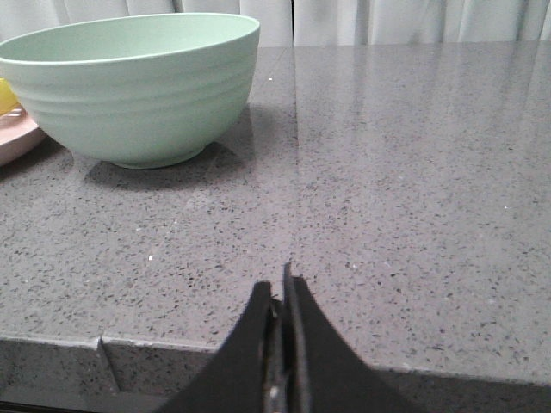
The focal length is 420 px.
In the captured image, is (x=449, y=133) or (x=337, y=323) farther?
(x=449, y=133)

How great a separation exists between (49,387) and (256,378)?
193 millimetres

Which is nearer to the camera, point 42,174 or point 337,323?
point 337,323

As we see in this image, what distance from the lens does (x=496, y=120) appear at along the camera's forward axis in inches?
15.70

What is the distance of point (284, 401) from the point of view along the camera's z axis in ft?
0.34

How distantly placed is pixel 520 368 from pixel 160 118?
0.789 feet

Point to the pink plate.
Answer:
(13, 141)

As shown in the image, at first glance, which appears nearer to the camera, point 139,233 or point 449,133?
point 139,233

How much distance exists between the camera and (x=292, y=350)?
8.6cm

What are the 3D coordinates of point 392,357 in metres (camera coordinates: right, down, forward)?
(0.050, 0.068, 0.180)

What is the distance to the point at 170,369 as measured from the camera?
19.7 centimetres

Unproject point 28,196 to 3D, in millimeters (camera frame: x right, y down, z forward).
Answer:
(-181, 0, 317)

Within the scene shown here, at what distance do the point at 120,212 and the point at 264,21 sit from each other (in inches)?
21.18

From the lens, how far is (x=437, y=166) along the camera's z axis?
0.33 metres

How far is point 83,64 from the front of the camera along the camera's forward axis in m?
0.25

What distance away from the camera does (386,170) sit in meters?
0.32

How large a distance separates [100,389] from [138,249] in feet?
0.26

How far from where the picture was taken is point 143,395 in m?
0.21
